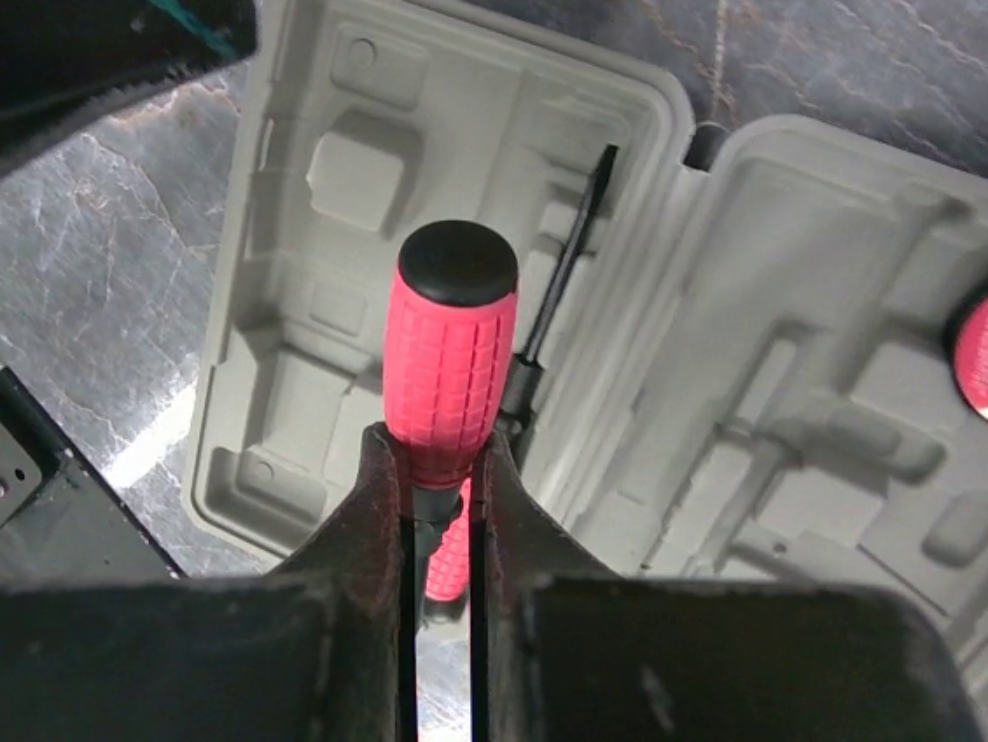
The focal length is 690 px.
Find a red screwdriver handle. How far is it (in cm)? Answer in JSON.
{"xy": [452, 315], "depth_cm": 10.3}
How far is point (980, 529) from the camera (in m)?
0.192
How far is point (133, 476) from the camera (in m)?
0.310
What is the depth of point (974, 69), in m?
0.166
